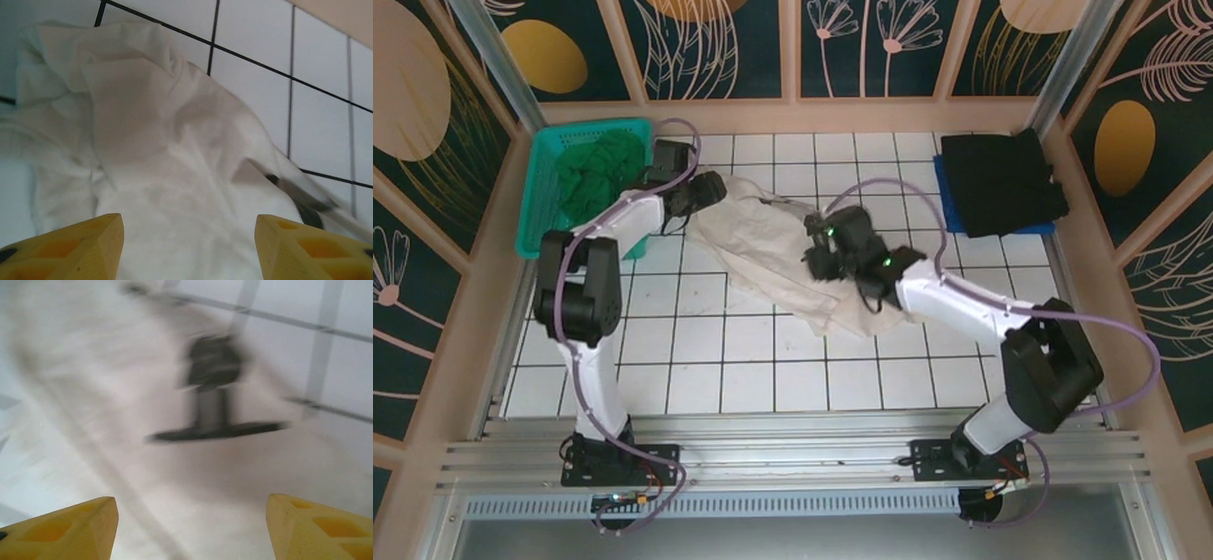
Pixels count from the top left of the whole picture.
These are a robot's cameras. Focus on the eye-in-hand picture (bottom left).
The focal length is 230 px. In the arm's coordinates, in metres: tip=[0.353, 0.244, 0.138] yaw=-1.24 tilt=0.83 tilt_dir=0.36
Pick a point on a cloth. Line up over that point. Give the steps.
Cloth: pixel (87, 397)
Where the gripper would land: (195, 509)
Offset right in the picture: about -0.114 m
Offset up in the picture: about 0.115 m
Picture right, in the arm's axes = (cos(yaw), sin(yaw)) = (cos(-1.24), sin(-1.24)) = (0.325, -0.946)
Picture up, in the arm's axes = (-sin(yaw), cos(yaw)) = (0.946, 0.325)
Move = offset right * picture right + offset up * picture up = -0.114 * (0.325, -0.946) + 0.115 * (0.946, 0.325) = (0.072, 0.145) m
New position = tip + move = (0.353, 0.244) + (0.072, 0.145) = (0.425, 0.389) m
Distance to move = sqrt(0.072^2 + 0.145^2) = 0.162 m
Lined up already (within 0.02 m)? 0.162 >= 0.02, so no
